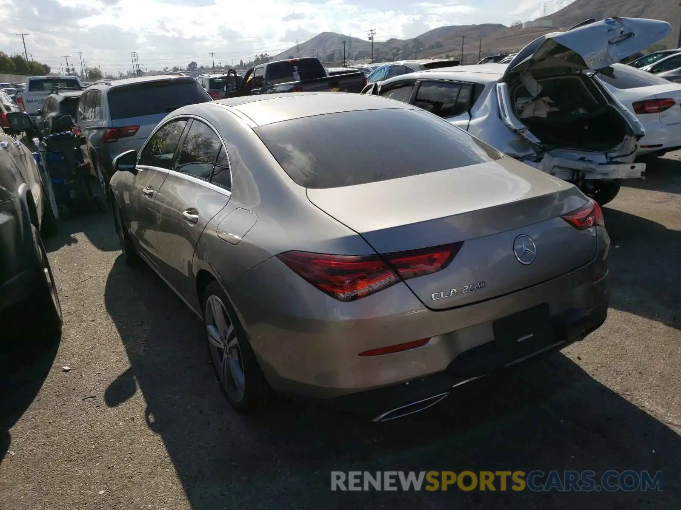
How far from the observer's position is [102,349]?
403cm

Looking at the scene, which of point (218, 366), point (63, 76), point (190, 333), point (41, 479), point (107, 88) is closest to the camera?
point (41, 479)

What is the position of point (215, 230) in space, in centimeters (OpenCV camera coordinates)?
(-68, -13, 296)

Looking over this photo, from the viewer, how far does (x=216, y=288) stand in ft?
9.72

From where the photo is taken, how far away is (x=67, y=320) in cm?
457

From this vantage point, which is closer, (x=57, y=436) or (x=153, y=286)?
(x=57, y=436)

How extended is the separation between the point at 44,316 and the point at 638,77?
7.85 meters

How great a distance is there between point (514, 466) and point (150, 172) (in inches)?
132

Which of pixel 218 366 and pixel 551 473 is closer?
pixel 551 473

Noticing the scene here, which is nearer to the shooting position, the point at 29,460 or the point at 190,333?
the point at 29,460

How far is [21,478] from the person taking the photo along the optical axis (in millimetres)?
2754

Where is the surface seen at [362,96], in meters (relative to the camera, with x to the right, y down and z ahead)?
(0.15, -1.11, 3.81)

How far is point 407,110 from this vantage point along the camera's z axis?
12.0ft

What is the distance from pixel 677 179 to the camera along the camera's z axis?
7.85 meters

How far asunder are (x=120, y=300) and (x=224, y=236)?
2546mm

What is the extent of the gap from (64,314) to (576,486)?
4.14 meters

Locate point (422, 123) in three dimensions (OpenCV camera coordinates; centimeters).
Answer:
(52, -83, 347)

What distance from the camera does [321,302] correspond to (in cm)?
223

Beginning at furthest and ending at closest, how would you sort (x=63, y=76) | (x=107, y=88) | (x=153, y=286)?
1. (x=63, y=76)
2. (x=107, y=88)
3. (x=153, y=286)

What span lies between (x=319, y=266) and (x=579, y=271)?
1259 millimetres

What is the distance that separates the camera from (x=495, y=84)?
580 centimetres

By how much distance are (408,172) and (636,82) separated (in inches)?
246

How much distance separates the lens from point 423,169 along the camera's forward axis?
2898mm
